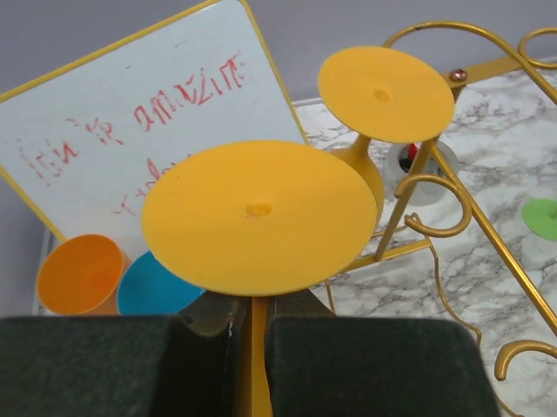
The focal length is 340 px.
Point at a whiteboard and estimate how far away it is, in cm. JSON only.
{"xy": [93, 130], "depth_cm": 38.8}
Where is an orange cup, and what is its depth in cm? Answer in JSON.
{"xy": [80, 274], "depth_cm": 36.0}
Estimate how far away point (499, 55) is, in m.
0.681
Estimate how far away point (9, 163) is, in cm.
35.7
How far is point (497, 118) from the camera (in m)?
0.625
